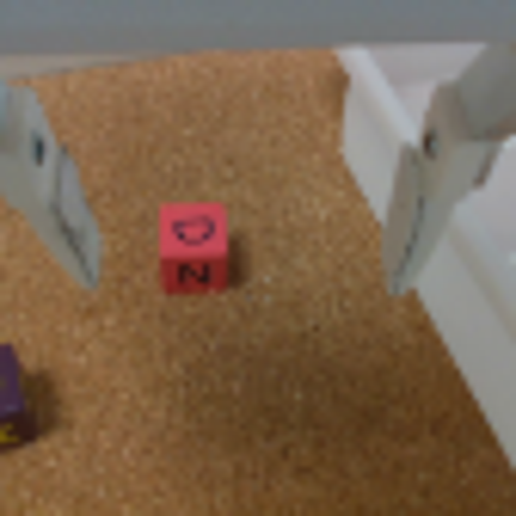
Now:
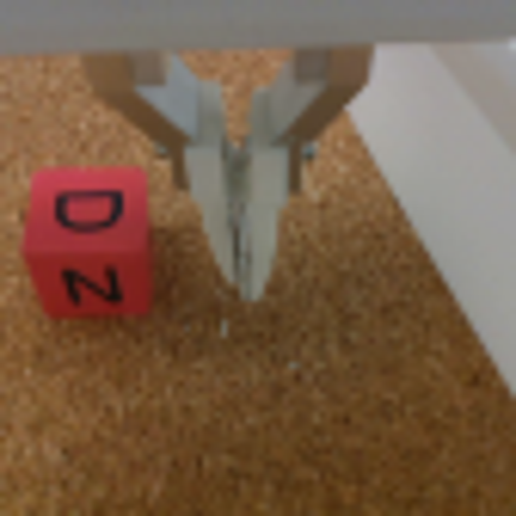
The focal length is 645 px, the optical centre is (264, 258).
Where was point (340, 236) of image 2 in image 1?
[339, 240]
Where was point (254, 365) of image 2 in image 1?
[288, 320]
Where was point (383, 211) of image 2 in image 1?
[367, 224]
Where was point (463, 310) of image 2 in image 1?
[414, 286]
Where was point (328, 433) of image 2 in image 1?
[333, 358]
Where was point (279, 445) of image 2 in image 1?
[304, 365]
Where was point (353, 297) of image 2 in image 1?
[347, 279]
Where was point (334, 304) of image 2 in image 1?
[336, 283]
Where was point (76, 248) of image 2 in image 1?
[189, 253]
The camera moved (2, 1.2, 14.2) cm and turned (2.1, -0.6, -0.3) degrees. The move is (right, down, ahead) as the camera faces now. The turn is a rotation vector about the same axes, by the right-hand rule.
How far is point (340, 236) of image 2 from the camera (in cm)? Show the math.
Same point in image 1: (339, 240)
Lens distortion: small
Corrected for the turn = (339, 240) rotated by (-2.1, 0.6, 0.3) degrees = (346, 264)
Disparity in y = 264 - 236 = 28 px
Pixels from centre = 264 - 258 = 6 px
Depth = (focal length × move down - pixels from centre × move ahead) / disparity = (645 × 1.2 - 6 × 14.2) / 28 = (774 - 85.2) / 28 = 688.8 / 28 = 24.6 cm
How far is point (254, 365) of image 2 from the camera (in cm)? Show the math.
Same point in image 1: (288, 320)
Lens distortion: small
Corrected for the turn = (288, 320) rotated by (-2.1, 0.6, 0.3) degrees = (294, 344)
Disparity in x = 294 - 254 = 40 px
Pixels from centre = 294 - 264 = 30 px
Depth = (focal length × move right - pixels from centre × move ahead) / disparity = (645 × 2 - 30 × 14.2) / 40 = (1290 - 426) / 40 = 864 / 40 = 21.6 cm
